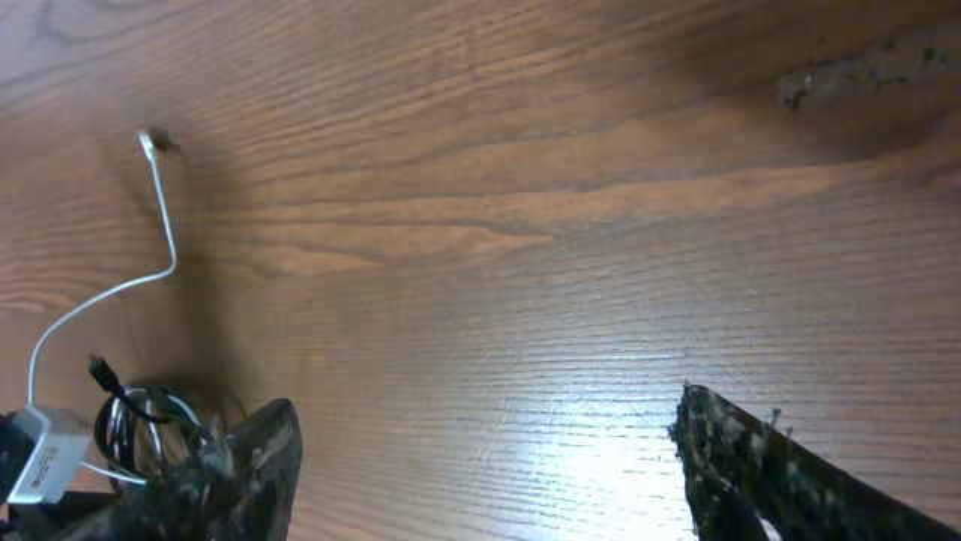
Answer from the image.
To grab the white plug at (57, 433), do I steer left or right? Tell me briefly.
Left, that's it.
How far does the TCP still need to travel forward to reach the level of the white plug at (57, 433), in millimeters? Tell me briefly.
Looks like 122 mm.
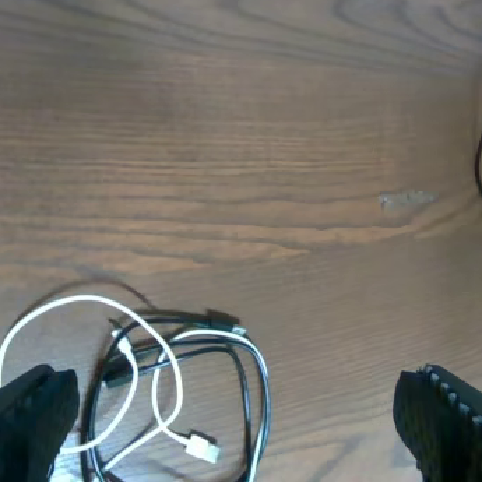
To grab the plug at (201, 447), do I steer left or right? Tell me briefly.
Left, that's it.
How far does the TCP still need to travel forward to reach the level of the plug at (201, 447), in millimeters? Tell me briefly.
Looks like 176 mm.
